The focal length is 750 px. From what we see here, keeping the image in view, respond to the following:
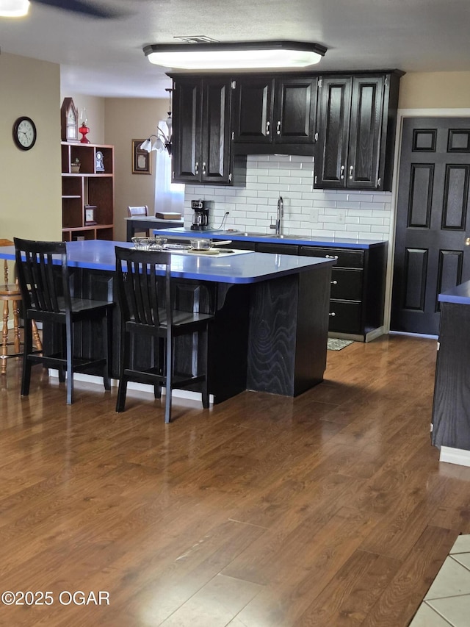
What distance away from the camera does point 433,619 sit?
2426mm

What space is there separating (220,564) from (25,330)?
251cm

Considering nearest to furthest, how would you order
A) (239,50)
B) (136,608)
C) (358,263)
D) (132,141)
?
(136,608), (239,50), (358,263), (132,141)

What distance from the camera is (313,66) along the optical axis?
6.64 meters

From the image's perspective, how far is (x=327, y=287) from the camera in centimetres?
533

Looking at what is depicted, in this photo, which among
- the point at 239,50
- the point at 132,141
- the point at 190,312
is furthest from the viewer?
the point at 132,141

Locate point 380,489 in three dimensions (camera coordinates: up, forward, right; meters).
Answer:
(-0.81, 3.47, 0.67)

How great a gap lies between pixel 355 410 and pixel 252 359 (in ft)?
2.53

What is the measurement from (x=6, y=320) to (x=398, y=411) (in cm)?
285

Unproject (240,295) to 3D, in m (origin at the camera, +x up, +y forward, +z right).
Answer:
(0.12, 4.86, 0.04)

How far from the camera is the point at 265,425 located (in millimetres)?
4352

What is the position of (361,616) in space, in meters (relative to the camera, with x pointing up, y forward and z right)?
(-0.97, 2.41, 0.41)

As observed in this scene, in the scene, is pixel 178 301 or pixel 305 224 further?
pixel 305 224

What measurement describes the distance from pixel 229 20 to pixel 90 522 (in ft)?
10.9

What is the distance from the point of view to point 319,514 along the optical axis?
3172 mm

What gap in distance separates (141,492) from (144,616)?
979 millimetres

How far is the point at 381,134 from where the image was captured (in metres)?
6.71

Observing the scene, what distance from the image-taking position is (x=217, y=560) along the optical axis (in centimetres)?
274

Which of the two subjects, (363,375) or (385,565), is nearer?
(385,565)

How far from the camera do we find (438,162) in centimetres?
688

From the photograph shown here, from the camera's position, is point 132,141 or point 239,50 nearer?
point 239,50

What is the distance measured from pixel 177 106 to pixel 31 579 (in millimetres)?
5736

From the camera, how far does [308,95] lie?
22.7 ft
